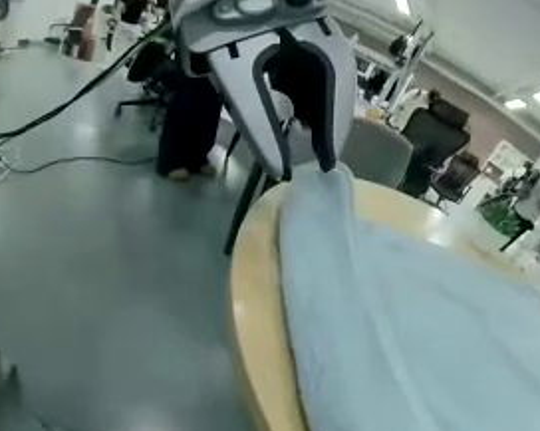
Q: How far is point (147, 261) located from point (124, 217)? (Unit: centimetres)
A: 33.8 centimetres
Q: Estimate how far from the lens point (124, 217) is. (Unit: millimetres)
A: 1542 millimetres
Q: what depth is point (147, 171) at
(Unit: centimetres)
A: 197.1 centimetres
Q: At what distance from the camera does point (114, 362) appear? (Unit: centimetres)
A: 90.8 centimetres
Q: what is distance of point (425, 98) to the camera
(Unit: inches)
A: 152.8 inches
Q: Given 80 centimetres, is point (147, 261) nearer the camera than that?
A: nope
